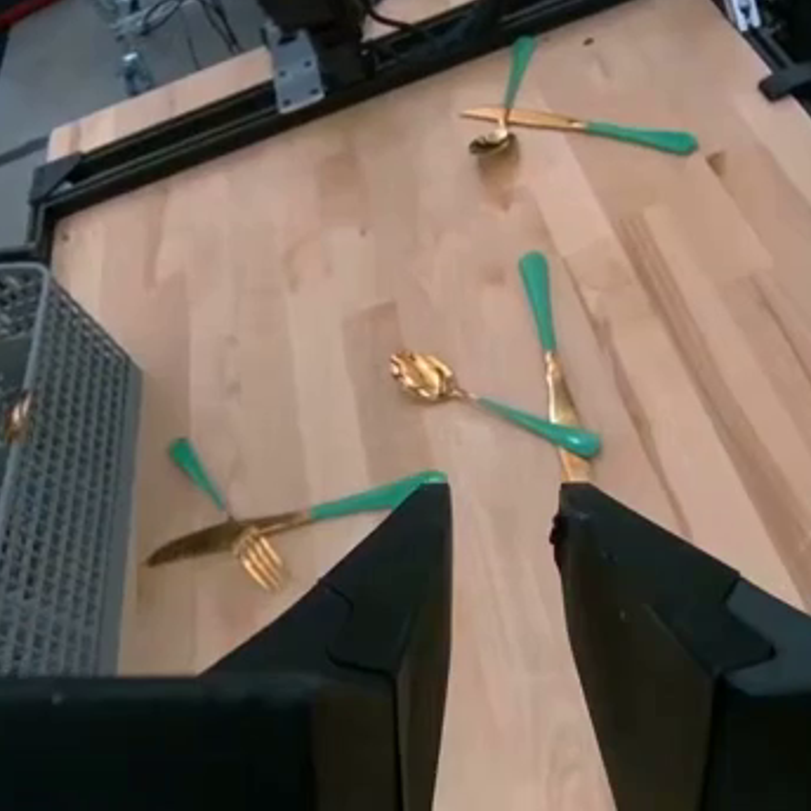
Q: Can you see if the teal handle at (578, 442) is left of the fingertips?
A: nope
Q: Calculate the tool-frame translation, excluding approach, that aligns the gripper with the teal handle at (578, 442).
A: To center the teal handle at (578, 442) on the tool axis, the gripper moves 84 mm right and 148 mm down.
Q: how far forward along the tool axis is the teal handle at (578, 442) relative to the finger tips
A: The axial distance from the jaws to the teal handle at (578, 442) is 373 mm.
